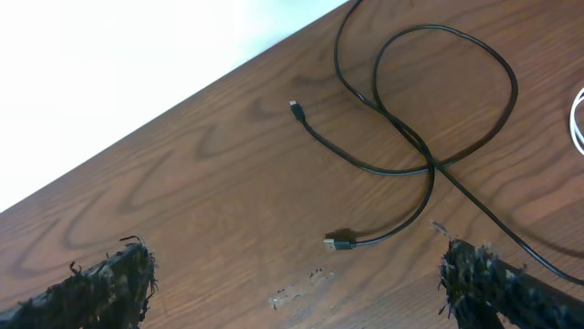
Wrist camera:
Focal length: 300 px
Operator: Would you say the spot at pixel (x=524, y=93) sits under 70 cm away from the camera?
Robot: Yes.
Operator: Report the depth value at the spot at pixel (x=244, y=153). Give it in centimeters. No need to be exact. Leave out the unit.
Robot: 40
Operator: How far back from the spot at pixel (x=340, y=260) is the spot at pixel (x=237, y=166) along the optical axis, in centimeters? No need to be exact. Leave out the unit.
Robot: 6
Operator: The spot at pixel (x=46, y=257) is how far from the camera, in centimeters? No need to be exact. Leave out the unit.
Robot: 43
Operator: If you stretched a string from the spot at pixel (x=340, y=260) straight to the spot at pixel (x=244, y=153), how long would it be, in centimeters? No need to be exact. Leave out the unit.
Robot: 18
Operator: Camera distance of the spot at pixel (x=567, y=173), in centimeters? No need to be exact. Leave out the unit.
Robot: 30
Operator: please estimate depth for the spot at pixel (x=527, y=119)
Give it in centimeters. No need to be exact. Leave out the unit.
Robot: 32
